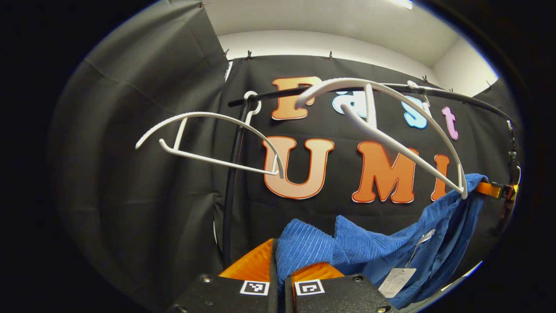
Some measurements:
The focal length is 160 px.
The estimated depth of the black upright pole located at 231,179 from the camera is 30.5 cm.
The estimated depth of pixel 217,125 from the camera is 79.6 cm.
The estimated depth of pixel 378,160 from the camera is 62.4 cm.
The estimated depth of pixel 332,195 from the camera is 63.4 cm.
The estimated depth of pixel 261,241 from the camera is 64.9 cm.
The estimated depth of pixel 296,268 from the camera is 7.8 cm.
